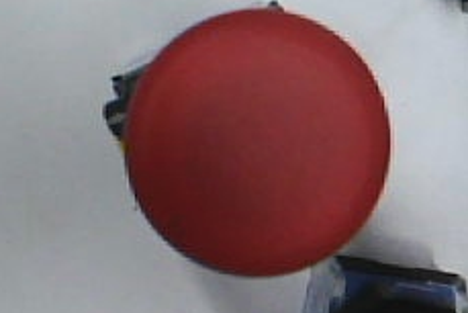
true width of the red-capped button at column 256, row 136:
0.038 meters
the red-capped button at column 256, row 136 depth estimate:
0.142 meters
